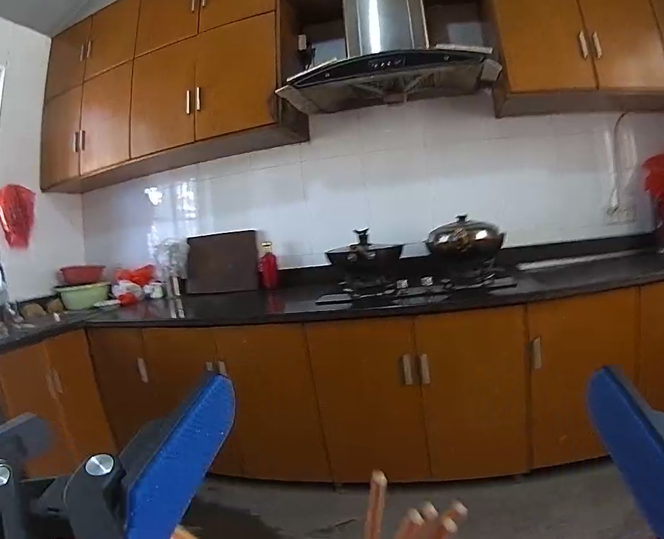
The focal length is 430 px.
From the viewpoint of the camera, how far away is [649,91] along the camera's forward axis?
128.9 cm

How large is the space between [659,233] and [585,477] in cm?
116.0

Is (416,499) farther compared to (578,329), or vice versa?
(416,499)

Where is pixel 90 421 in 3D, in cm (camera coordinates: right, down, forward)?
(-122.2, 74.2, 177.0)

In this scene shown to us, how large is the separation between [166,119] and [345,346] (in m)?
1.336

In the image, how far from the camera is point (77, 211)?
2.494 metres

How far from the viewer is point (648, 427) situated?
0.224ft

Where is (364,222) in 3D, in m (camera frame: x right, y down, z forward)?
(0.151, -0.222, 2.023)

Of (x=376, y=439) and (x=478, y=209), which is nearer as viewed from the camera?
(x=376, y=439)

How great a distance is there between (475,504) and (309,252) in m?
1.370

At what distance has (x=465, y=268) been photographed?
63.20 inches

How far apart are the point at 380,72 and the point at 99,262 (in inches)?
83.56

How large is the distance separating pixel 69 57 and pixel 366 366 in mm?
2452

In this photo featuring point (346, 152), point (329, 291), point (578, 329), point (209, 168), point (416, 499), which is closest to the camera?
point (578, 329)

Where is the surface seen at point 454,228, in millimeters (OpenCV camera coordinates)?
(461, -155, 1561)

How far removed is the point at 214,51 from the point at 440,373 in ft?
5.518

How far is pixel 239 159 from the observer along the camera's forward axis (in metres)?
2.181

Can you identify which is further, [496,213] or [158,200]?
[158,200]

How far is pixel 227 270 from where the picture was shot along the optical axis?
2.158 meters

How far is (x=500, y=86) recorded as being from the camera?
158.7cm

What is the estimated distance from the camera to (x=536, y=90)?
4.640ft

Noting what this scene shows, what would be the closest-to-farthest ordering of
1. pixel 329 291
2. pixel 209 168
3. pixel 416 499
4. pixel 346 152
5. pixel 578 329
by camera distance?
1. pixel 578 329
2. pixel 416 499
3. pixel 329 291
4. pixel 346 152
5. pixel 209 168

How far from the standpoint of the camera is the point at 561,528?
3.513 feet
